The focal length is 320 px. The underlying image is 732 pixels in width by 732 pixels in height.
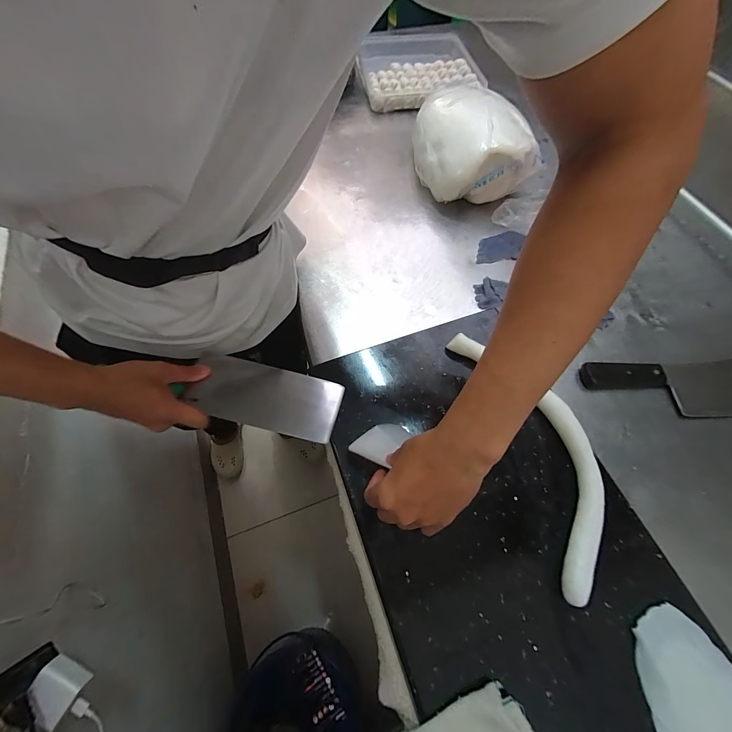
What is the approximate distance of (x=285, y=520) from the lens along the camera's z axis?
1.204 m

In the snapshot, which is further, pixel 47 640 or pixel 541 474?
pixel 47 640

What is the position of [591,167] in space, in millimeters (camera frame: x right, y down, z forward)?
(137, -121, 192)

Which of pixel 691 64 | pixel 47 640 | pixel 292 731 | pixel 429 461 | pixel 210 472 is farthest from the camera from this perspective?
pixel 210 472

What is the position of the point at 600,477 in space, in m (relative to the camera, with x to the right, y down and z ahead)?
(0.277, 0.132, 0.373)

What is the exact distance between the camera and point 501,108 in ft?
1.884

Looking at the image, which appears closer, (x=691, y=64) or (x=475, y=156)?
(x=691, y=64)

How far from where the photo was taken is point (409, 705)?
1.039ft

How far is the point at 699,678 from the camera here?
0.308 metres

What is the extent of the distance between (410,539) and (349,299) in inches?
14.49

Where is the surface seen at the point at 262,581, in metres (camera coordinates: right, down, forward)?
(-0.361, 0.749, 1.097)

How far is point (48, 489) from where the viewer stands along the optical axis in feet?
1.672

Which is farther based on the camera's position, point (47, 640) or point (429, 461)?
point (47, 640)

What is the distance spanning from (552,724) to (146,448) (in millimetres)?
910

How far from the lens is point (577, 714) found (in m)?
0.302

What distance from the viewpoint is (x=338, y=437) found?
41.1cm

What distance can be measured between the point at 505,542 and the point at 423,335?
0.284m

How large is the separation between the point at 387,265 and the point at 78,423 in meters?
0.665

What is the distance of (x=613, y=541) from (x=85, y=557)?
0.792 meters

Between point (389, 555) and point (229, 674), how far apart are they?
3.064 ft

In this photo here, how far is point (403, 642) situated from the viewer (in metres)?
0.327

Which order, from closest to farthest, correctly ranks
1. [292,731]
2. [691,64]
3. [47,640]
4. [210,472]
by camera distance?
[691,64], [47,640], [292,731], [210,472]

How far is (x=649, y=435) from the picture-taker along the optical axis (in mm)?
434
